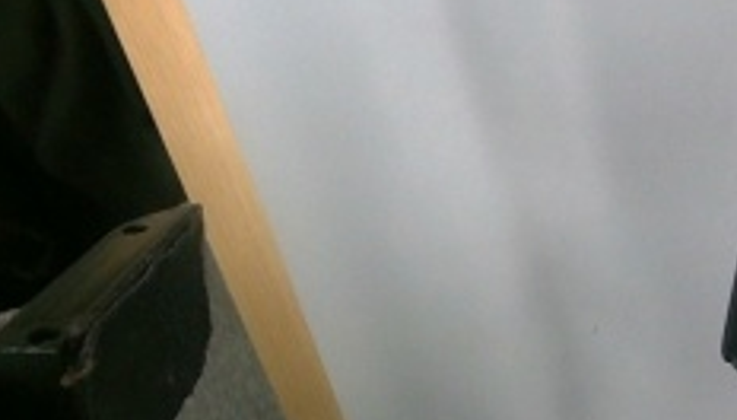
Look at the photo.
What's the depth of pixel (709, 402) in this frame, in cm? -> 20.1 centimeters
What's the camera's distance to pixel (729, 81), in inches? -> 6.7 inches
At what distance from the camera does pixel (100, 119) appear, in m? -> 0.252 meters
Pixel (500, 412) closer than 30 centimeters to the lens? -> Yes
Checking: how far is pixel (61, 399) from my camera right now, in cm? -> 6.4 centimeters
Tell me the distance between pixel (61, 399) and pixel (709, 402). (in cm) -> 19.4 centimeters
